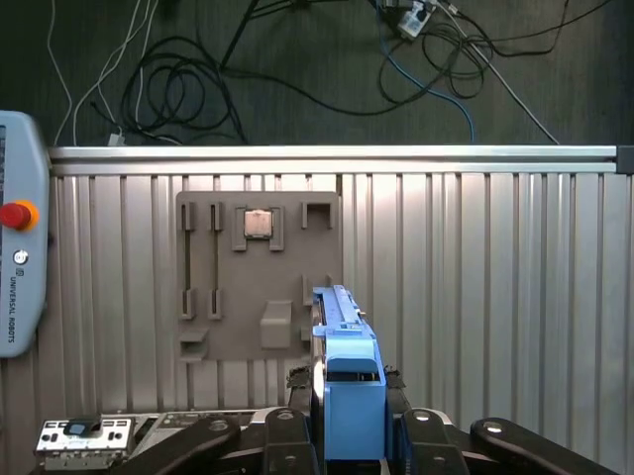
### How far does the camera sit from the disk at x=342, y=372? (Unit: m) Round it.
0.14 metres

### Quick one: depth of the ribbed metal table at x=475, y=276? (Unit: m) Round it.
0.52 metres

### Find the distance between the grey fixture plate at x=261, y=276 and the camera. (Unit: m) Round it.
0.50 metres

### How far back from the lens is the red button at x=15, y=216? (Unit: m) Round it.
0.44 metres

### Which is at less depth: the spot at x=159, y=176 or the spot at x=203, y=95?
the spot at x=159, y=176

### Estimate how far the red button at x=15, y=216 lies from the ribbed metal table at x=475, y=276 in the physical scene. (Unit: m) Round it.
0.57 metres

